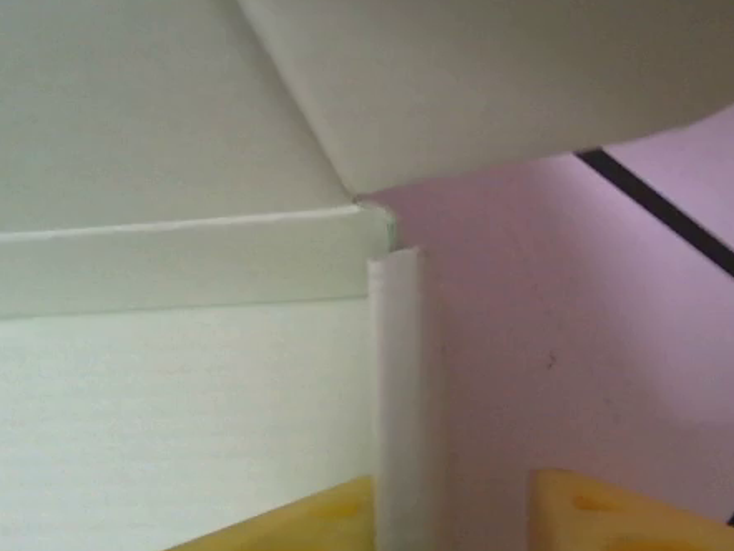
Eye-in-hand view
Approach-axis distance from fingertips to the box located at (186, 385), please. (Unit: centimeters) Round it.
2 centimeters
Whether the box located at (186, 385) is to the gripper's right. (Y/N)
N
